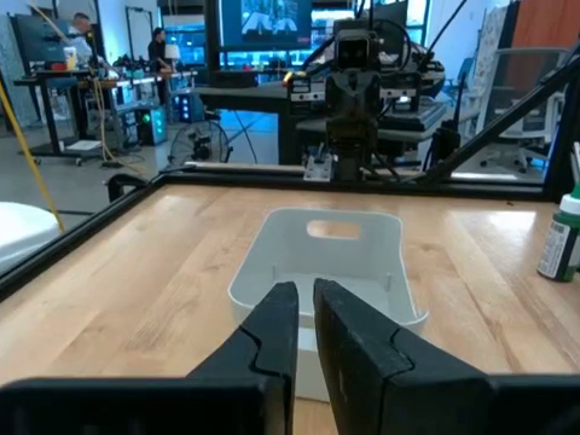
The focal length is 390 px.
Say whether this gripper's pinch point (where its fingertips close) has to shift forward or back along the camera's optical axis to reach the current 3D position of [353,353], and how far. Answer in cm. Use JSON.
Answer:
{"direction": "back", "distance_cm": 3.6}

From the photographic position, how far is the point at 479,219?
2.077 feet

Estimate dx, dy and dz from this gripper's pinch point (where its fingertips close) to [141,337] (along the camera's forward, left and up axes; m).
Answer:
(0.242, 0.140, -0.091)

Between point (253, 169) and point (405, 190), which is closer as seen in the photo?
point (405, 190)

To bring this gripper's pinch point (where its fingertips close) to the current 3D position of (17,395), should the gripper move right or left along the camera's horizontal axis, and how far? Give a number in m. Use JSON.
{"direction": "left", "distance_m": 0.028}

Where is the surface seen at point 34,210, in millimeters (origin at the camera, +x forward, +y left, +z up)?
(1256, 858, 23)

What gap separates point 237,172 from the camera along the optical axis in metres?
0.83

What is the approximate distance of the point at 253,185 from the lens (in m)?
0.77

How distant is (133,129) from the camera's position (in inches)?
170.46

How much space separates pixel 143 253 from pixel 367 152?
0.44 metres

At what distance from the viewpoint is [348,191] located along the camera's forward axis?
29.45 inches

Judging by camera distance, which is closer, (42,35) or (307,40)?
(307,40)

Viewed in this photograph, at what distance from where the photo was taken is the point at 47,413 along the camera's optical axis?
3.5cm

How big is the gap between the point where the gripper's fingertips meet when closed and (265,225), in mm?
293

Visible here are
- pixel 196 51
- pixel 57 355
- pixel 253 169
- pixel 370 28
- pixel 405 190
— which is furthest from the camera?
pixel 196 51

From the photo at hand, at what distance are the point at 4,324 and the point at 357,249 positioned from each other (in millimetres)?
362

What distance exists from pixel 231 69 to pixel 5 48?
4.06 meters

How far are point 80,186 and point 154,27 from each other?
2.18 metres

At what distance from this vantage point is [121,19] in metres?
4.32

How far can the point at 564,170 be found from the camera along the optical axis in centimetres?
68.7

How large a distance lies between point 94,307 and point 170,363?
0.420 feet

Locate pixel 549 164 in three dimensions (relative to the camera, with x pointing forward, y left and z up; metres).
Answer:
(0.701, -0.446, 0.091)

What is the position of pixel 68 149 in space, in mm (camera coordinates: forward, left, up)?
(4008, 2355, 726)

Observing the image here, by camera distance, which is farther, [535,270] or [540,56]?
[540,56]

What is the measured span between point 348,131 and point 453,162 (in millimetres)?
199

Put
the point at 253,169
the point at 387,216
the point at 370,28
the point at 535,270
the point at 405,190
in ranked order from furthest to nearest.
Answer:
the point at 253,169 > the point at 405,190 > the point at 370,28 > the point at 535,270 > the point at 387,216

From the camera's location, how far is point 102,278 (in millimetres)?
448
